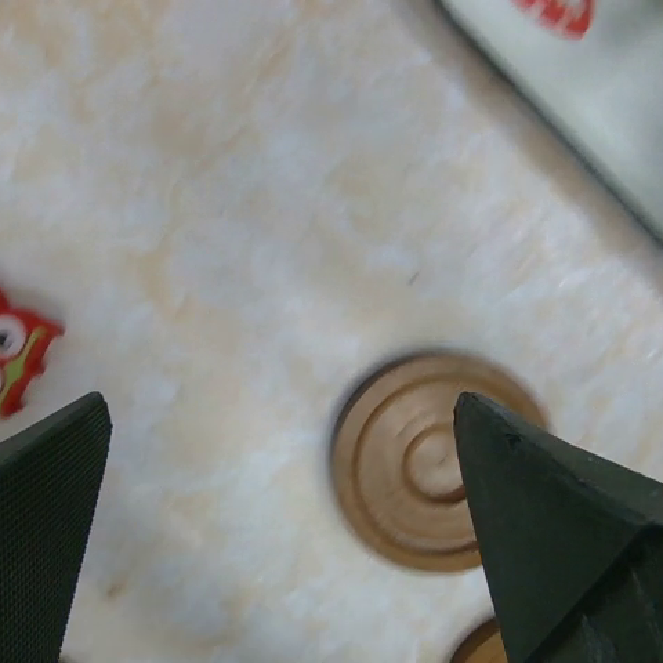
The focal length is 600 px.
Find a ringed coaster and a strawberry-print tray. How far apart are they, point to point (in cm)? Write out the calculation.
Ringed coaster: pixel (395, 459), depth ≈ 28.8 cm
Strawberry-print tray: pixel (619, 68), depth ≈ 28.0 cm
Gap across the image ≈ 21.4 cm
Depth gap = 28.8 - 28.0 = 0.8 cm
Straight-line distance = √(gap across the image² + depth gap²) = √(21.4² + 0.8²) = 21.4 cm
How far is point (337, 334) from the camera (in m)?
0.290
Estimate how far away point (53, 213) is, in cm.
28.0
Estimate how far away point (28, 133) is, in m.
0.276
